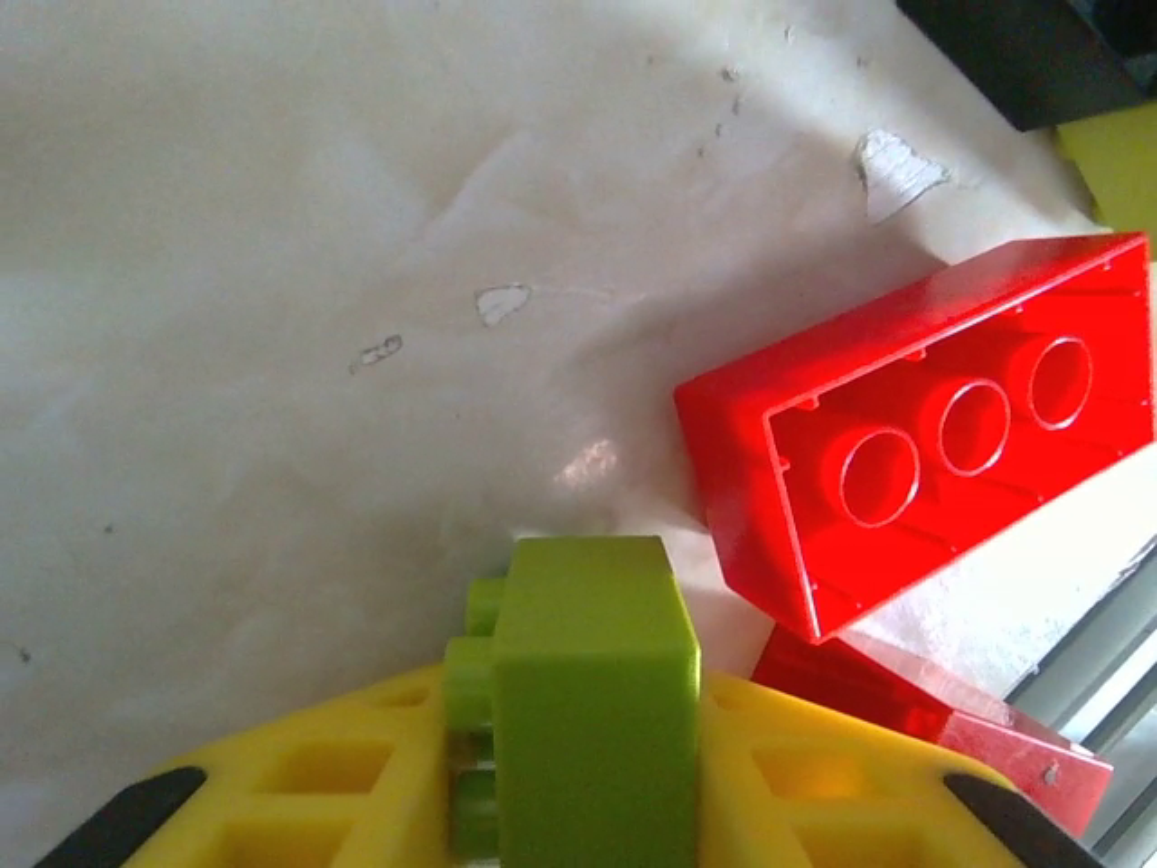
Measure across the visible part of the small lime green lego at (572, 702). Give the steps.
True span ≈ 2.7 cm
Opposite edges: (443, 702), (698, 702)
Span in pixels = 698 − 443 = 255 px
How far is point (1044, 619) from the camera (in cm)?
13.8
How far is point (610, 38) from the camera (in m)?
0.086
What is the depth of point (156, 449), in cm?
7.7
